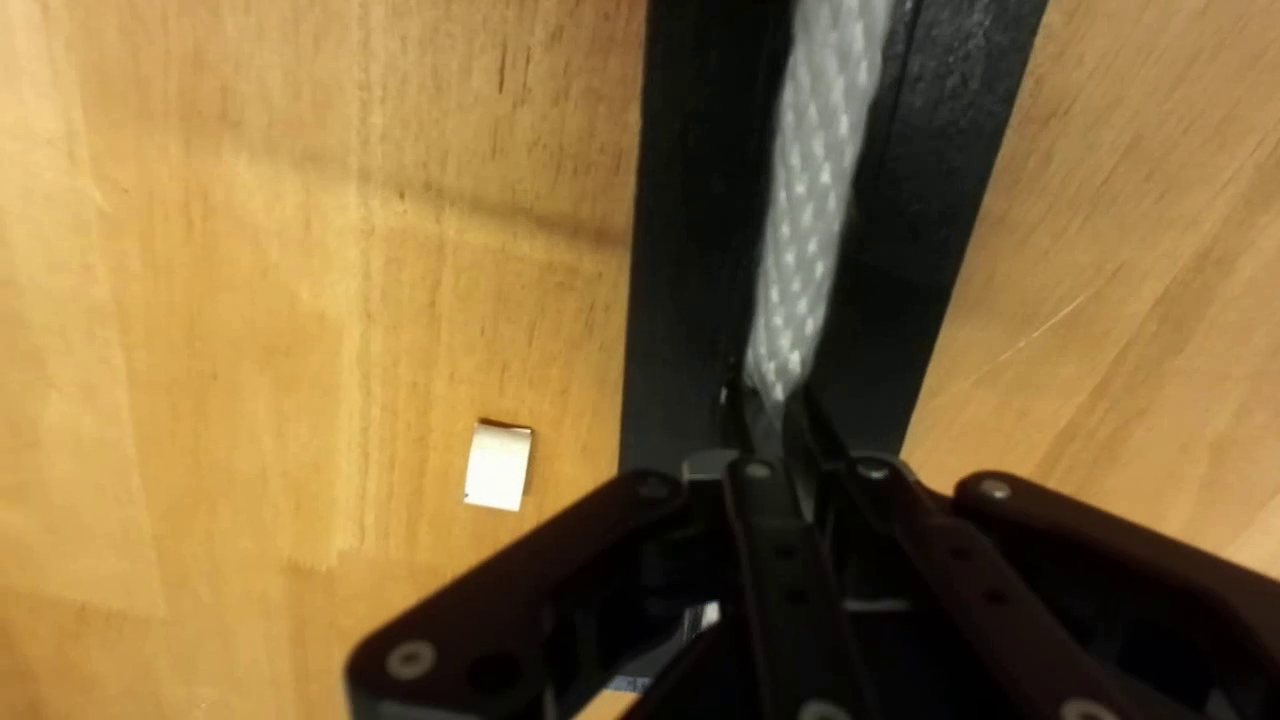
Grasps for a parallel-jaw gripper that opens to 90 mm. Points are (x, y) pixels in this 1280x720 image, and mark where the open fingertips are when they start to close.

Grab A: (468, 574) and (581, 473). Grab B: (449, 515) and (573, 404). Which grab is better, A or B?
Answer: B

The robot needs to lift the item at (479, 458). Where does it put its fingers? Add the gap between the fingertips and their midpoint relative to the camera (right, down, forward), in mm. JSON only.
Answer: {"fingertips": [[443, 447], [558, 472]], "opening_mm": 42, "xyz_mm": [-50, 34, 261]}

